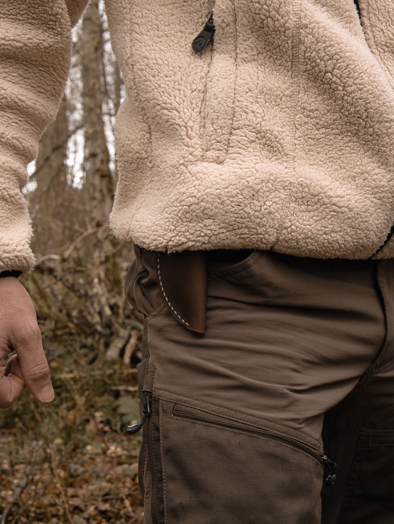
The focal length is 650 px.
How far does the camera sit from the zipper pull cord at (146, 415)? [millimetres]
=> That's 529 mm.
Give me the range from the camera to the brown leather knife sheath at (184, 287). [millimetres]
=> 532 mm from the camera.
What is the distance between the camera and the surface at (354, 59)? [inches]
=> Its depth is about 20.9 in.
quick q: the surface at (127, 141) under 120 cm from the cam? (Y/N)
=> Y.
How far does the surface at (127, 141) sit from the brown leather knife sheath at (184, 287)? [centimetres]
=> Roughly 14.8 cm.
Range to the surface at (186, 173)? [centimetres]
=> That's 52.9 cm.
